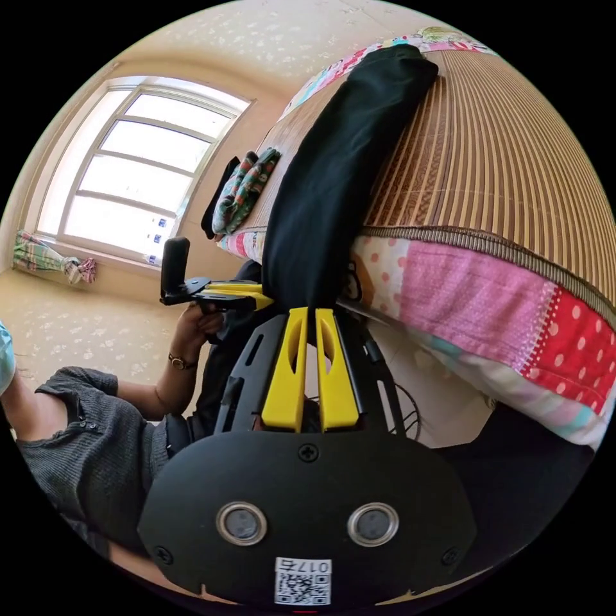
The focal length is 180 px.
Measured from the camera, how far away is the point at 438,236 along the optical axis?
0.109 m

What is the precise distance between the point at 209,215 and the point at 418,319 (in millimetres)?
876

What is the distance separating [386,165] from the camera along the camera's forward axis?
0.510 ft

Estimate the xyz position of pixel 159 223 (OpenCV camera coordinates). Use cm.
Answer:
(-134.5, -82.9, 117.9)

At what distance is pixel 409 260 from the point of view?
0.130 metres

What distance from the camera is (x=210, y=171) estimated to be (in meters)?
1.139

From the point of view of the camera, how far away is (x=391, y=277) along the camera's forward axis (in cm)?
14.6

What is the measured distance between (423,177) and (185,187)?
1.982 meters

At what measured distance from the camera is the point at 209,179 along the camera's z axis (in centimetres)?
117.4

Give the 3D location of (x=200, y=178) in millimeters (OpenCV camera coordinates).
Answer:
(-928, -1186, 1128)

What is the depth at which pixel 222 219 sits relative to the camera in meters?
0.493

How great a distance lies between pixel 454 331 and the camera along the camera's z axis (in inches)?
4.33

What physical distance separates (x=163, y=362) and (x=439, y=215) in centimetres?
126.9

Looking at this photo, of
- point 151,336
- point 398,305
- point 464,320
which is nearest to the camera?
point 464,320

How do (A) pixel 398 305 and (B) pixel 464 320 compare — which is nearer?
(B) pixel 464 320

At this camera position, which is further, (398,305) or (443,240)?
(398,305)

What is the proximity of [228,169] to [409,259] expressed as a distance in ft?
2.953
